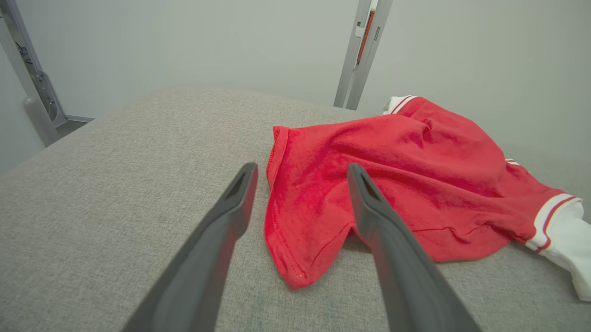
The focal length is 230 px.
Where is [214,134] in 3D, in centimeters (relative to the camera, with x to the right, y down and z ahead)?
(-10.9, -3.2, 30.3)

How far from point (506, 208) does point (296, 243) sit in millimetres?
211

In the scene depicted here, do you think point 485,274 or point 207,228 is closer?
point 207,228

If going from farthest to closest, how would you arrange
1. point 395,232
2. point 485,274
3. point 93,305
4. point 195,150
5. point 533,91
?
point 533,91
point 195,150
point 485,274
point 93,305
point 395,232

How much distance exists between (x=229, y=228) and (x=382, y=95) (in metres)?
0.750

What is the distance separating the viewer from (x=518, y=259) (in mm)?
205

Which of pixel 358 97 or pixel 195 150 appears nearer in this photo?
pixel 195 150

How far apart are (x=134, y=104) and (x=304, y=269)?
0.383 metres

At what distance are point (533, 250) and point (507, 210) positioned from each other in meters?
0.045

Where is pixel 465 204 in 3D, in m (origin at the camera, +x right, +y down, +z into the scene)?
(0.166, 0.046, 0.215)

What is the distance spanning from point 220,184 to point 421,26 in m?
0.679

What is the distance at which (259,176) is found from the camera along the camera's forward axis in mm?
248

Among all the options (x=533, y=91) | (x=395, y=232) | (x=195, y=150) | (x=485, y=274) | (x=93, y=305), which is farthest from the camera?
(x=533, y=91)

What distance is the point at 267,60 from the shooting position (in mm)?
684

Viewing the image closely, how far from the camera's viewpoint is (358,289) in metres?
0.172

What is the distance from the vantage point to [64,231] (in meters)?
0.173

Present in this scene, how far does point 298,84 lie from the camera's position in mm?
719

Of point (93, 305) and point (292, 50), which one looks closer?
point (93, 305)

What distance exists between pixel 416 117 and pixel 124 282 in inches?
15.33

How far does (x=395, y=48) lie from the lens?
2.097 ft

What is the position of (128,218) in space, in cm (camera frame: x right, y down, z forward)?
(-14.5, 5.3, 19.0)

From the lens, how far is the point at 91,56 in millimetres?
705

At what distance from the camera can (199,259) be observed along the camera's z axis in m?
0.062
